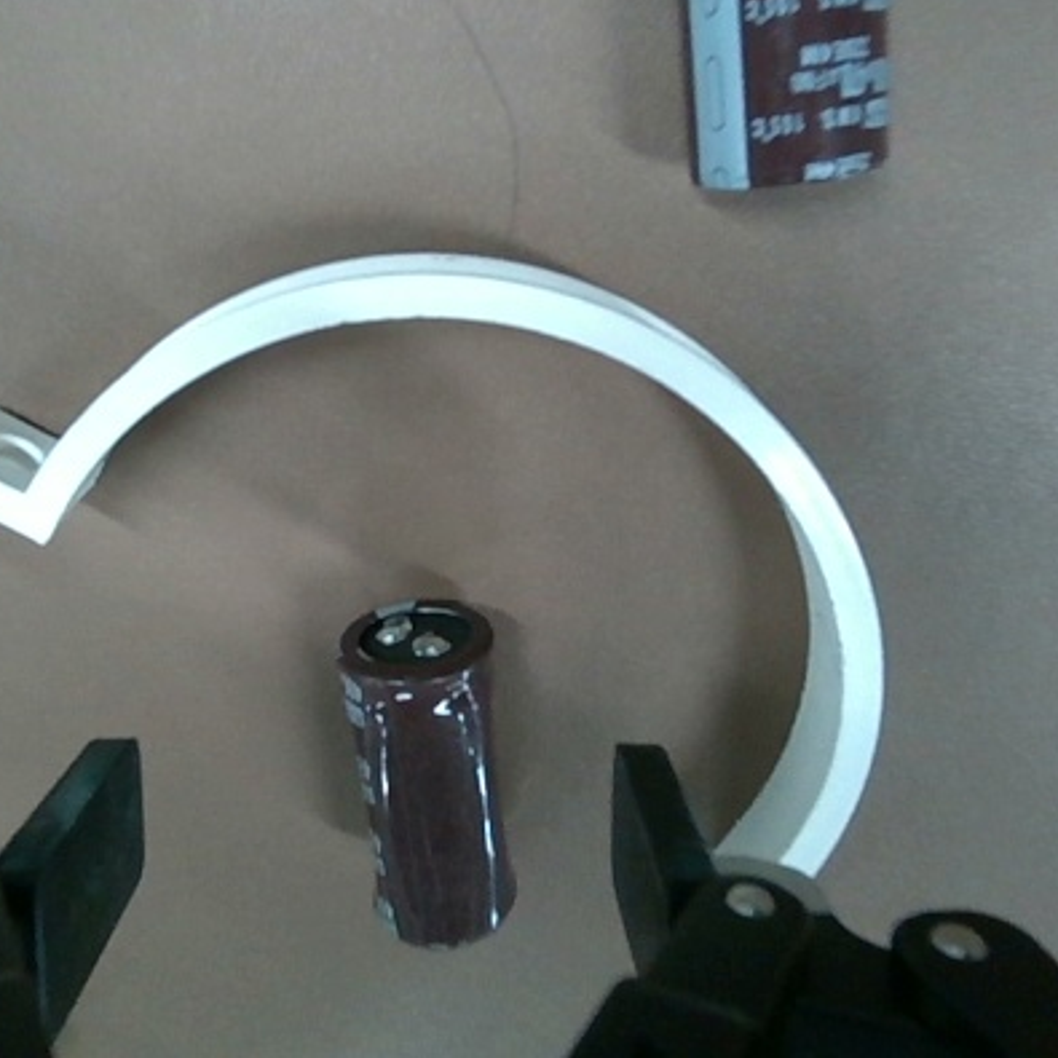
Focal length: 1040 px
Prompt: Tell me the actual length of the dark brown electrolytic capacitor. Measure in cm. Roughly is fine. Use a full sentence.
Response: The object referred to as the dark brown electrolytic capacitor is roughly 7 centimeters long.

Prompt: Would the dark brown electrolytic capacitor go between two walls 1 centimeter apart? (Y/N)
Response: N

